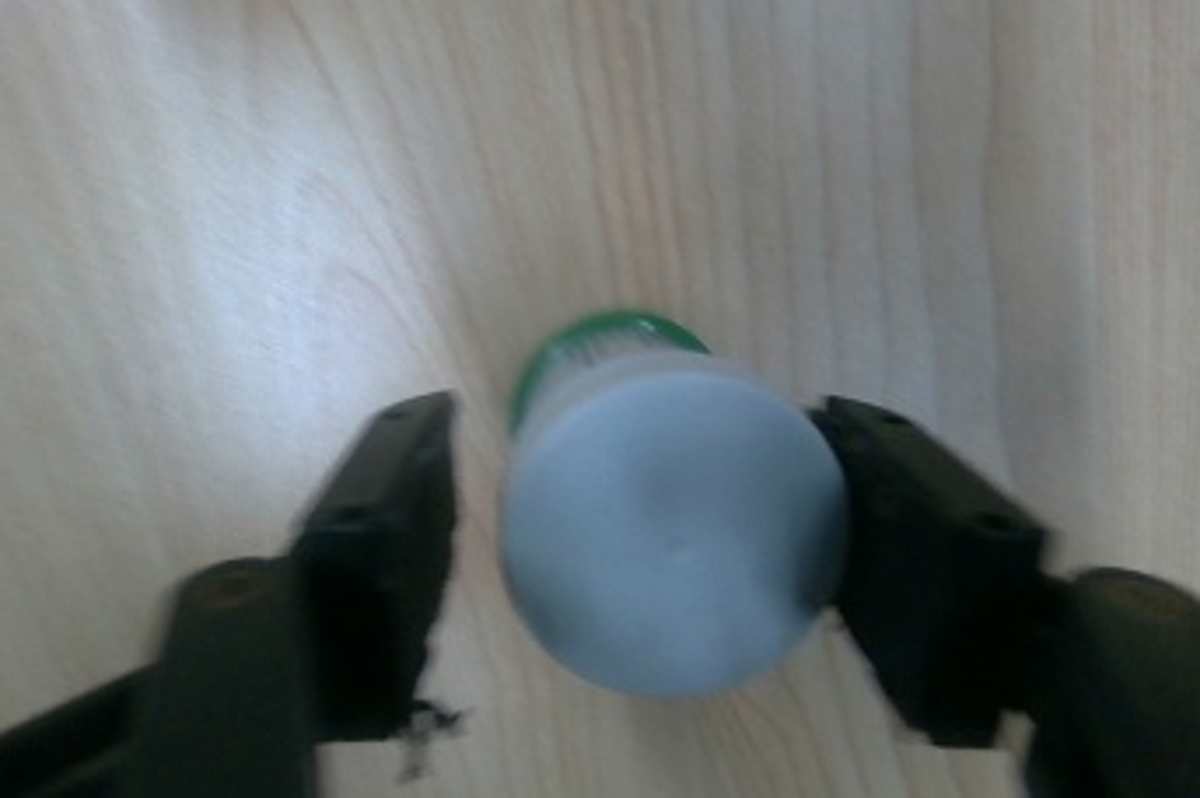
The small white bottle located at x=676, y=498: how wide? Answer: Approximately 3.7cm
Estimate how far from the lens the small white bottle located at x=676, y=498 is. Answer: Approximately 8.5cm
